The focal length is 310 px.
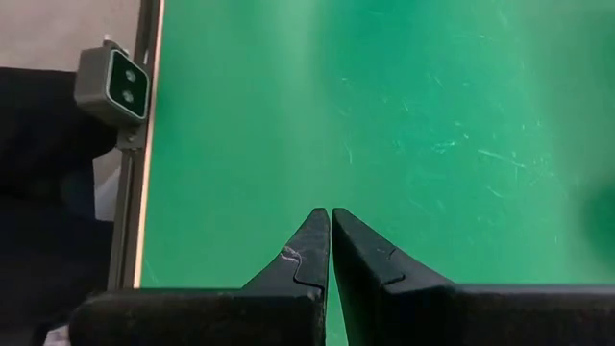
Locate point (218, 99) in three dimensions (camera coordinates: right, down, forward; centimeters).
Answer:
(-7.5, -6.3, 26.6)

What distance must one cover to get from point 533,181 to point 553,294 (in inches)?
9.39

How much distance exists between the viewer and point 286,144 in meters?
0.25

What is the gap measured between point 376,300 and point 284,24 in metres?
0.27

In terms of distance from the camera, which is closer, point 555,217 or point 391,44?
point 555,217

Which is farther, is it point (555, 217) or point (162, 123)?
point (162, 123)

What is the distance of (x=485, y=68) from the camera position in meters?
0.26

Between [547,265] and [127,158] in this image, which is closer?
[547,265]

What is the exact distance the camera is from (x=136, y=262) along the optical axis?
0.784 ft

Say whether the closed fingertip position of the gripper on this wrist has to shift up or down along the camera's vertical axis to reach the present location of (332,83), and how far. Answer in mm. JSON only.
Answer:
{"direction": "up", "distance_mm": 95}

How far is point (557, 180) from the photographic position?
0.23 m

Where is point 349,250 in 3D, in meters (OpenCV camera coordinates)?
(0.011, 0.019, 0.079)

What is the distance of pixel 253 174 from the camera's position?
9.70 inches

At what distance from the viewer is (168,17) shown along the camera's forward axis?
29.4 cm

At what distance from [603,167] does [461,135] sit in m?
0.10

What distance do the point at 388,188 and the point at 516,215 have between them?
9.2 centimetres

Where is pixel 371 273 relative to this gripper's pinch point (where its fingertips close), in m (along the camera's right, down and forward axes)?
(0.003, 0.002, -0.046)

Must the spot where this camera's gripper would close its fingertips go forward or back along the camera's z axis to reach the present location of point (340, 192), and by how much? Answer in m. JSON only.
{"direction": "forward", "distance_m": 0.128}

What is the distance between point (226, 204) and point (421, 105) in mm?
174

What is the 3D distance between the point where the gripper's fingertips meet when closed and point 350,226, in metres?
0.02

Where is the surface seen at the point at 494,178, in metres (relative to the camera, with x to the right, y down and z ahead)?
(0.140, 0.003, 0.231)

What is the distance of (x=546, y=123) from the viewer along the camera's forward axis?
9.41 inches

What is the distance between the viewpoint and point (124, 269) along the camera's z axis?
0.24m

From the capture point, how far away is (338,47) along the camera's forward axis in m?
0.27

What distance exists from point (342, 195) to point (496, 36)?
191 millimetres
